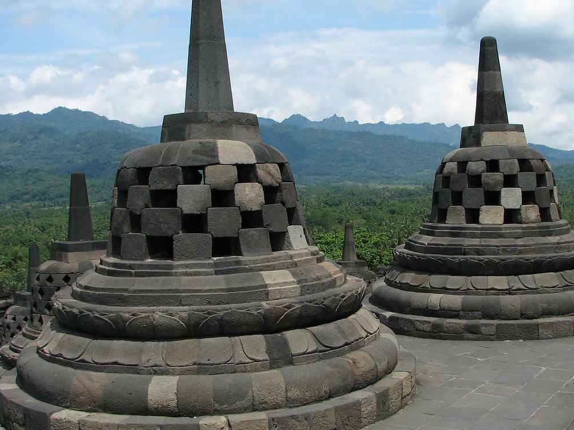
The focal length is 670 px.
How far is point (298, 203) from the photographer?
22.1 feet

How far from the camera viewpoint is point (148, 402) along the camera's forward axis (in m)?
5.10

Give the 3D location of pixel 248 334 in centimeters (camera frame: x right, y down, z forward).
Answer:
(-32, 98, 551)

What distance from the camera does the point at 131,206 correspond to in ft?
20.2

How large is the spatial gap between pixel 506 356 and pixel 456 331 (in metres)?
1.04

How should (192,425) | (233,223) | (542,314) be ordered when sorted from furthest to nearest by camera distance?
(542,314), (233,223), (192,425)

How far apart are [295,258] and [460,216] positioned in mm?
4333

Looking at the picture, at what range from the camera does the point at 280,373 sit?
17.4ft

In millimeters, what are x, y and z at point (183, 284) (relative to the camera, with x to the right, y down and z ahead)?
(-863, 577, 5589)

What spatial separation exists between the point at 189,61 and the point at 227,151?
1.22 meters

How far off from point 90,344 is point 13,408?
31.5 inches

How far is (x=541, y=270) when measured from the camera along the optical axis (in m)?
9.05

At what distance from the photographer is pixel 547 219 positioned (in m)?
9.74

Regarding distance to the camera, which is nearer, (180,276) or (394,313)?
(180,276)

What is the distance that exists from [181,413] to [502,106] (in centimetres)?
711

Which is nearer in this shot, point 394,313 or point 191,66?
point 191,66

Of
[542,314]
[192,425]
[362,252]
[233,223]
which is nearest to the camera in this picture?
[192,425]

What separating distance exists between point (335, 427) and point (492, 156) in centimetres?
561

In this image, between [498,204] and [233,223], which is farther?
[498,204]

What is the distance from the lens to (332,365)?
5.54 metres

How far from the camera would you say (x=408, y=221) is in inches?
2434

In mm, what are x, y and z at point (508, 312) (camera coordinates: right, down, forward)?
(2925, 1286, 8700)

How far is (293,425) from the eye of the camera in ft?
16.7
